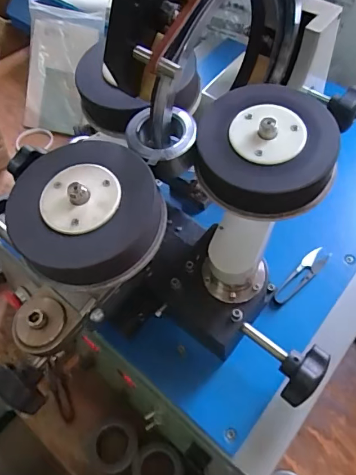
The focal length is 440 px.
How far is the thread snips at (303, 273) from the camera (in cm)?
56.6
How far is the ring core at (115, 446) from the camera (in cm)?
61.9
